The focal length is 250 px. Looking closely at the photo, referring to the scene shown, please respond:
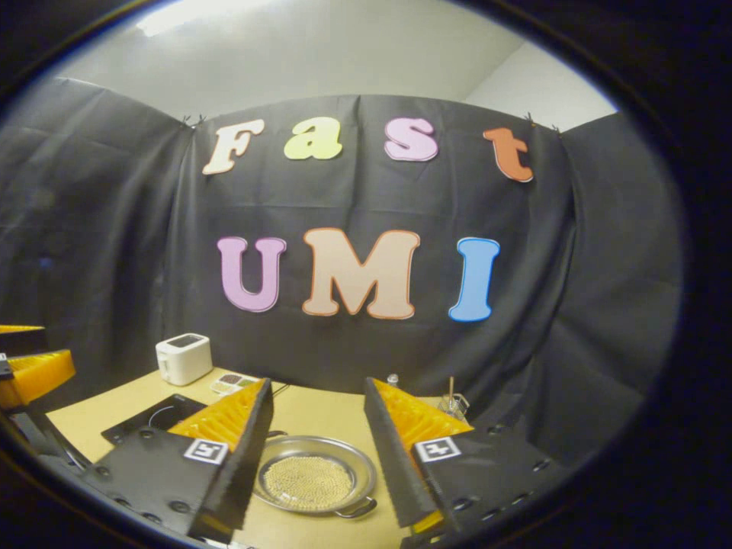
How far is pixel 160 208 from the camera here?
2.427 ft

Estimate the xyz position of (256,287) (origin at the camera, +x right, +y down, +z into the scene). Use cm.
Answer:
(-38.1, 5.3, 78.7)

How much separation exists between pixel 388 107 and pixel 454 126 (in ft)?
0.881

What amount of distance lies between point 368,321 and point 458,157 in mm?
737

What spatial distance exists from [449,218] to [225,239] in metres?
0.803

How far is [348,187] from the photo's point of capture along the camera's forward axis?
76.8 cm

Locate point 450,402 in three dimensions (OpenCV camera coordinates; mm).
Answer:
(294, 457, 653)

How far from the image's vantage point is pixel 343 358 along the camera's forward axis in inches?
31.23

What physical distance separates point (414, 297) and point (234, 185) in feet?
2.669

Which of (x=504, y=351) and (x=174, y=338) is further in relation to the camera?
(x=504, y=351)

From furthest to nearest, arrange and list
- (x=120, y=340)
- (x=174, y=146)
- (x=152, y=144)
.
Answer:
(x=174, y=146) > (x=152, y=144) > (x=120, y=340)

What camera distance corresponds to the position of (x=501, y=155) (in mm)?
735

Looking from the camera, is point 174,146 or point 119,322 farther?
point 174,146

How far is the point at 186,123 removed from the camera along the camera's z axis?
0.764 meters

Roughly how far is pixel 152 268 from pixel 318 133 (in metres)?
0.932

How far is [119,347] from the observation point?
51.7 cm

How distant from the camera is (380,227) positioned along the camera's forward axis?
0.775 meters

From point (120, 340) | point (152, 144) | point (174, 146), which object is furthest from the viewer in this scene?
point (174, 146)

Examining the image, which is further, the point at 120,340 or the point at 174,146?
the point at 174,146

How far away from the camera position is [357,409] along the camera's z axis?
2.247 ft

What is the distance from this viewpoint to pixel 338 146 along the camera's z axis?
770 millimetres

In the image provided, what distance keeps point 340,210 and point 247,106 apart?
2.686 ft

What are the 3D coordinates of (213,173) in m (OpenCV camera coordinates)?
(-0.606, -0.492, 0.784)
